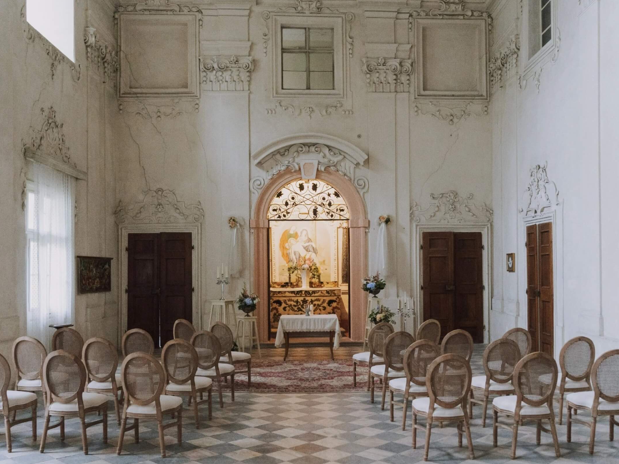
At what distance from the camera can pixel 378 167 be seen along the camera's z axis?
43.3 ft

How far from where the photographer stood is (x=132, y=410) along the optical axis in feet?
18.0

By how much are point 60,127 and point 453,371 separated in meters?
7.55

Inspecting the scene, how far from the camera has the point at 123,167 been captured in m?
13.0

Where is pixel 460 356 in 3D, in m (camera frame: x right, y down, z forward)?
(1.33, 1.10, 5.53)

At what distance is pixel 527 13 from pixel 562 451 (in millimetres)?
8289

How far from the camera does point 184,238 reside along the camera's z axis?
13.0m

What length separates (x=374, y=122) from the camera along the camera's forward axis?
13189mm

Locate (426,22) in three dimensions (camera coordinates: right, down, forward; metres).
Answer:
(2.50, -4.49, 13.35)

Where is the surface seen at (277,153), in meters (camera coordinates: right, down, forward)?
(-0.67, -1.64, 13.11)

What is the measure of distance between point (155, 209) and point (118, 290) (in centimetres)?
185

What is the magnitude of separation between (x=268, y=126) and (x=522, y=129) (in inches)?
199

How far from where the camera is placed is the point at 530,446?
227 inches

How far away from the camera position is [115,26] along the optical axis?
512 inches

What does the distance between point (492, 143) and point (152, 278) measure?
25.3 feet

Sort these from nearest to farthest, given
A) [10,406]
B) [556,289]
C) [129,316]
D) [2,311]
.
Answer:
[10,406] < [2,311] < [556,289] < [129,316]

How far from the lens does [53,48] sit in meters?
9.74

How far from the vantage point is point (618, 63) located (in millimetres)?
7946

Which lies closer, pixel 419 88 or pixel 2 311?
pixel 2 311

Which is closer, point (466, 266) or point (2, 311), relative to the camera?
point (2, 311)

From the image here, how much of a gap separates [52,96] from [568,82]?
7938 mm

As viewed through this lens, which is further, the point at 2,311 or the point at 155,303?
the point at 155,303

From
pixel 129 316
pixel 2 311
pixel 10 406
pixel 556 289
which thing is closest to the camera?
pixel 10 406
